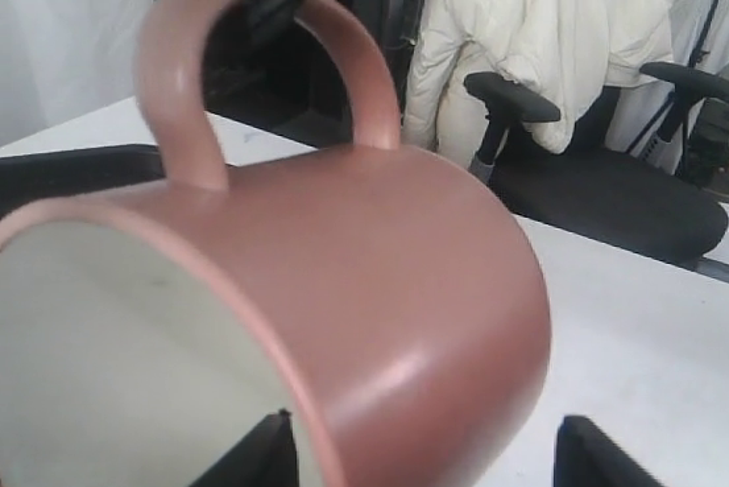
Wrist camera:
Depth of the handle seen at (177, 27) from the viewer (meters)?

0.117 meters.

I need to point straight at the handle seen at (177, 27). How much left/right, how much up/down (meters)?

0.045 meters to the left, 0.074 meters up.

